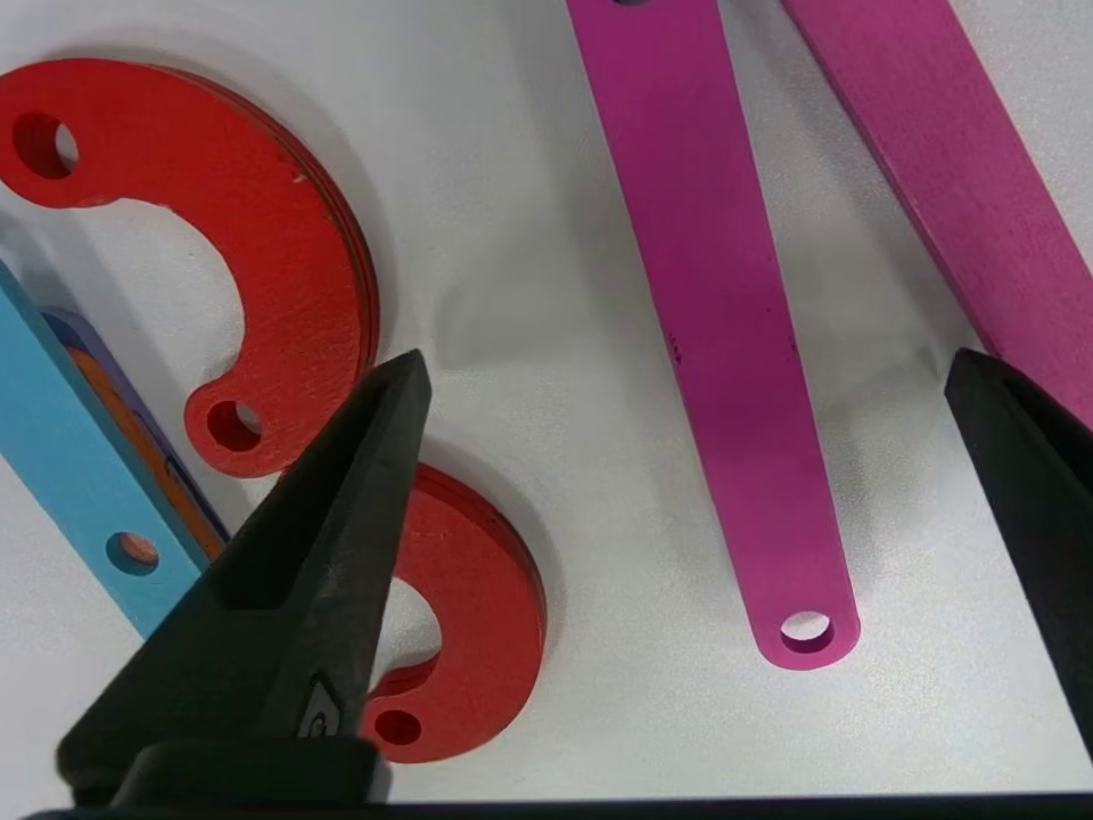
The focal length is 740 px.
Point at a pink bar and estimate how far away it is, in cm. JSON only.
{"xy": [652, 47], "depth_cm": 10.1}
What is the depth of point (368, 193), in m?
0.120
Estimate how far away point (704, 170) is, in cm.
10.7
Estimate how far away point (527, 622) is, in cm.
14.1
